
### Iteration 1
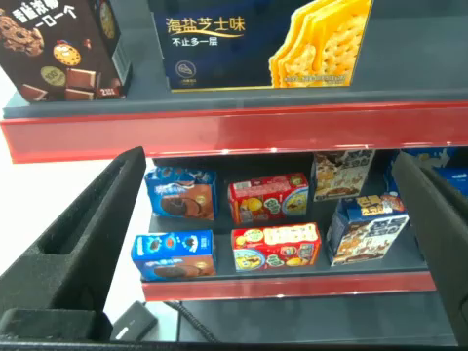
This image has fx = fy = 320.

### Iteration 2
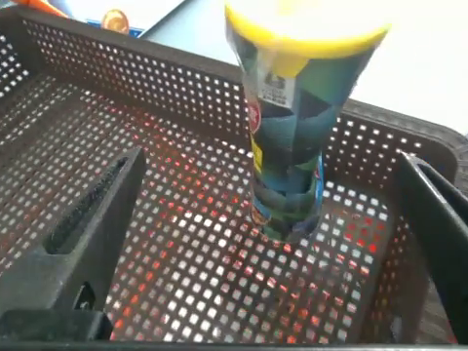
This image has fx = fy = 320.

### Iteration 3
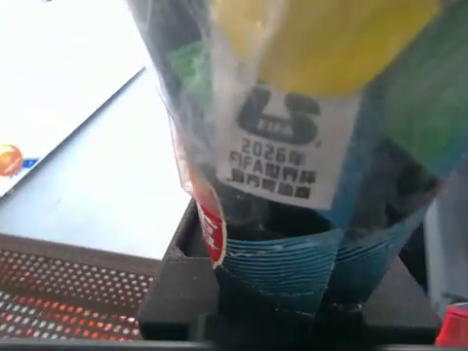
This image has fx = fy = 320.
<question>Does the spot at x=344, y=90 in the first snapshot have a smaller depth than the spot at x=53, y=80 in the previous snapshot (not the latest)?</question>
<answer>Yes</answer>
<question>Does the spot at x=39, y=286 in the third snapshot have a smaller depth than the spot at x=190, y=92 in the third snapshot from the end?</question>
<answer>No</answer>
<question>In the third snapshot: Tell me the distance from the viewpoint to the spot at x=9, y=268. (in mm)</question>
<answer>About 359 millimetres</answer>
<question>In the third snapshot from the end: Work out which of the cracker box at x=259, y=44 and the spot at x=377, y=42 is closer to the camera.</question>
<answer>The cracker box at x=259, y=44</answer>
